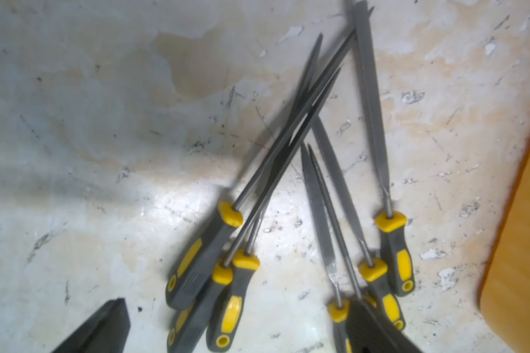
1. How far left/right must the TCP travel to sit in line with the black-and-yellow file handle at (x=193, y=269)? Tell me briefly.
Should be 2.7 cm left.
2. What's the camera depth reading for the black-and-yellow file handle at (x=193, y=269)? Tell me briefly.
About 13.6 cm from the camera.
